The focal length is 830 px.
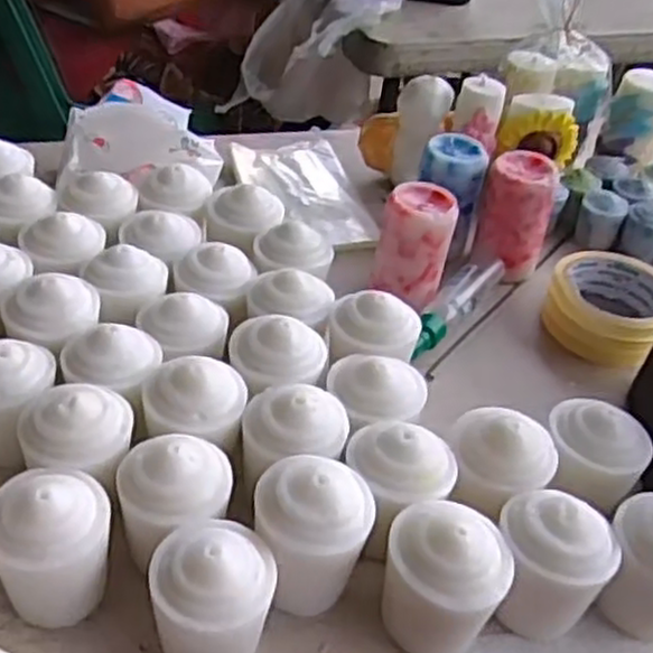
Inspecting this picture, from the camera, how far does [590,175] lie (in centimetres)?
76.4

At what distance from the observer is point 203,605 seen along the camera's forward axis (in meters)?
0.359

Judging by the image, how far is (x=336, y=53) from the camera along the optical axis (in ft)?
3.767

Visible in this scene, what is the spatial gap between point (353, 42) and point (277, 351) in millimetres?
767

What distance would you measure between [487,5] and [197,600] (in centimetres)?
108.1

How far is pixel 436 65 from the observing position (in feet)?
3.604

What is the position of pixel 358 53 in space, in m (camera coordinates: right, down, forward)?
(0.044, -0.376, 1.141)

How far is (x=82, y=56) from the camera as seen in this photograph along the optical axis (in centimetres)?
136.1

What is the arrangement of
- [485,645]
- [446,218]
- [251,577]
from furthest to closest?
[446,218] > [485,645] > [251,577]

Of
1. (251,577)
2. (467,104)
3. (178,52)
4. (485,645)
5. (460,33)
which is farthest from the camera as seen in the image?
(178,52)

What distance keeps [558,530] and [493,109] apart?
0.430 metres

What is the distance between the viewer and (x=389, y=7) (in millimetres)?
1135

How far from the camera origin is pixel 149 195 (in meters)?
0.625

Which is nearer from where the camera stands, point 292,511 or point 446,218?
point 292,511

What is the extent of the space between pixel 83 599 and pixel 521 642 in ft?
0.728

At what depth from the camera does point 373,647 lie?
0.420 m

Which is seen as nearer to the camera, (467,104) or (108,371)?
(108,371)

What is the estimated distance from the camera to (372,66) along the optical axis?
3.738 ft

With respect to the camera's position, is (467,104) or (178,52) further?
(178,52)

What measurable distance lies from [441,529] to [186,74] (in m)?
1.221

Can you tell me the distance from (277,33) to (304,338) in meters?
0.861

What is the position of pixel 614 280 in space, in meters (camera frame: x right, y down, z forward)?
(0.229, -0.037, 0.679)

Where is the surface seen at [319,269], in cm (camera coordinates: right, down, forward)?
(-0.5, -4.1, 60.1)
